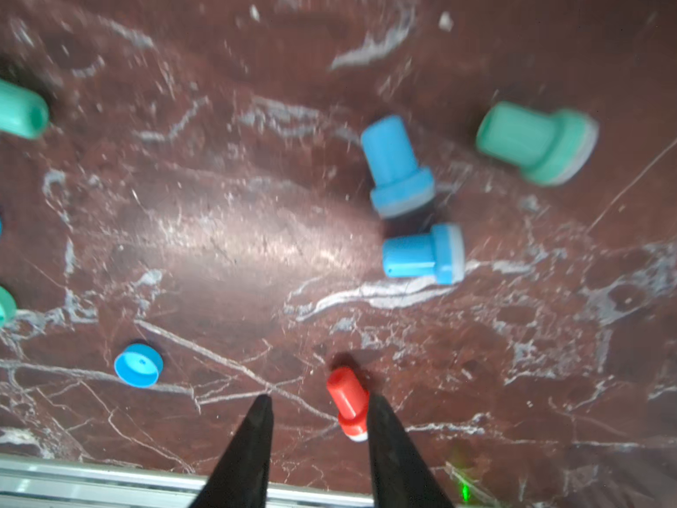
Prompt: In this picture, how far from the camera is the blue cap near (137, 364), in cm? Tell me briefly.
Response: The depth of the blue cap near (137, 364) is 18.5 cm.

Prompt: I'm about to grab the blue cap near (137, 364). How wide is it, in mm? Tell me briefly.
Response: The physical width of the blue cap near (137, 364) comes out to 27 mm.

